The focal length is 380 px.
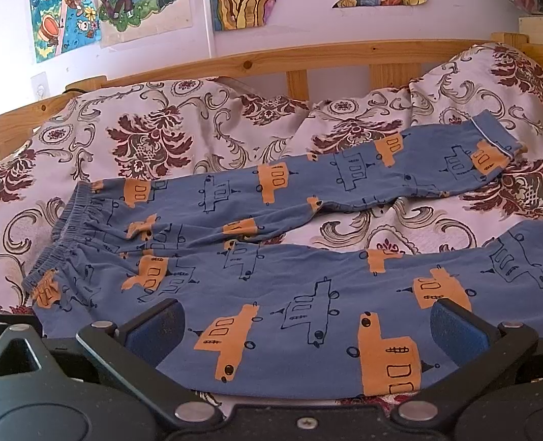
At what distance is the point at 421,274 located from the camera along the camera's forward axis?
323mm

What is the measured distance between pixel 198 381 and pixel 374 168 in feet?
1.31

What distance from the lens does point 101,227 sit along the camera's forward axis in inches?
17.99

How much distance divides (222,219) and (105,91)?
457mm

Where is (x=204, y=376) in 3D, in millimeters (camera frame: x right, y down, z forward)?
(-51, 114, 260)

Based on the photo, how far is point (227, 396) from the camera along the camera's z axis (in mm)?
249

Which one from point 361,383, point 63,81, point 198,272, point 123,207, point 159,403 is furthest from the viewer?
point 63,81

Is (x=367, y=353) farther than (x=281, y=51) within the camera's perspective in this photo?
No

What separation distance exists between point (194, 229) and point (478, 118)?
0.45m

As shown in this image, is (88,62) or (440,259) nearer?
(440,259)

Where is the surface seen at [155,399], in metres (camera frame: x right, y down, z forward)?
(-0.021, 0.031, 0.060)

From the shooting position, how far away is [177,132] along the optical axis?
2.130ft

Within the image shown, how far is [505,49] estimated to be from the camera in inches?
23.88

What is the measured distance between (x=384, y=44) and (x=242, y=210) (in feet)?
1.75

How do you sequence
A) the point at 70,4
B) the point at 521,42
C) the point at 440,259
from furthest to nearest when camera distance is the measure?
the point at 70,4 → the point at 521,42 → the point at 440,259

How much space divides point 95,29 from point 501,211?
1.01 m

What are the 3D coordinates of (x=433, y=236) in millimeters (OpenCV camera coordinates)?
(174, 18, 386)

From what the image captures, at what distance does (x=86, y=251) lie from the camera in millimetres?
415

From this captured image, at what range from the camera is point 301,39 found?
83.0cm

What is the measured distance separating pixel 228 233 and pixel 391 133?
314 millimetres

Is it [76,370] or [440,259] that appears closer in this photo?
[76,370]

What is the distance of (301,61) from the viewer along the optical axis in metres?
0.80

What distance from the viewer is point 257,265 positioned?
39.1cm
